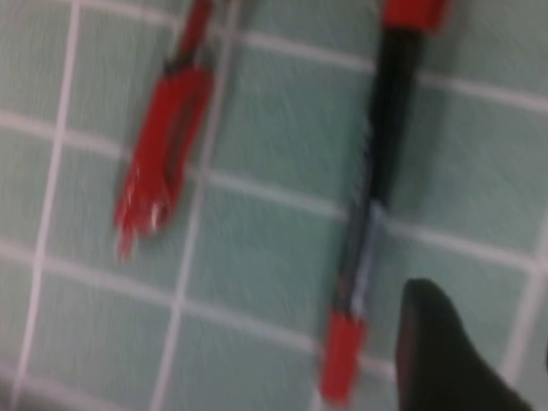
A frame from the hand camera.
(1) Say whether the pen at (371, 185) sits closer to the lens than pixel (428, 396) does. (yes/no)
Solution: no
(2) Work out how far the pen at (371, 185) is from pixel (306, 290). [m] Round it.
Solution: 0.04m
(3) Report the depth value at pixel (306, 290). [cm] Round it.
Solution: 18cm
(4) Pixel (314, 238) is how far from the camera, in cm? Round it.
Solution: 18cm
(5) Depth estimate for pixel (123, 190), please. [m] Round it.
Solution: 0.19m
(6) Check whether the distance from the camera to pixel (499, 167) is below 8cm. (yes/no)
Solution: no
